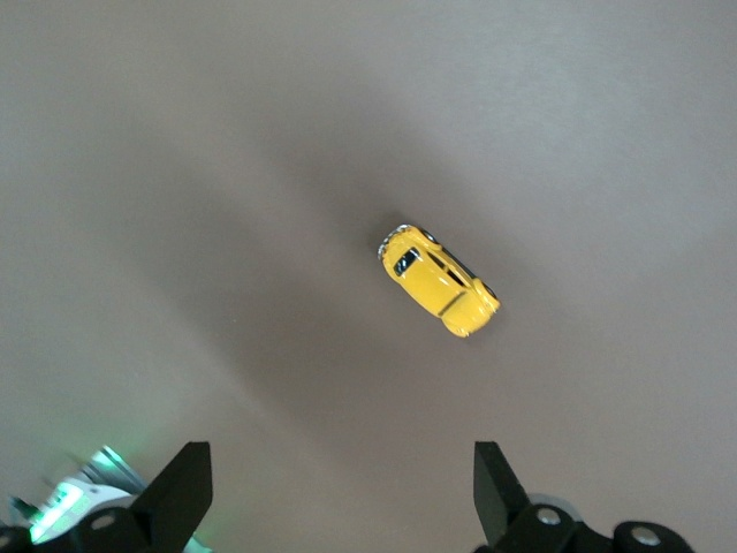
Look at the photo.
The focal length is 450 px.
1. How far does the camera sit from the car seen at 441,281?
The depth is 349 millimeters.
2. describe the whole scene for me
A small yellow toy car sits alone at an angle on a plain, smooth grey surface with soft shadows across it. Two black gripper fingers come in from the bottom edge, spread apart and not touching the car. At the bottom left there's a pale part with a bright green glow.
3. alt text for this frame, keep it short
Yellow toy car on a plain grey surface
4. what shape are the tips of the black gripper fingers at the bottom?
They're angular and wedge-like, each with a straight vertical inner edge and a sloped outer side.
5. How much does the car seen at 441,281 measure along its longest side?
I'd put the car seen at 441,281 at 107 millimeters.
6. How much is the width of the car seen at 441,281?
46 millimeters or so.
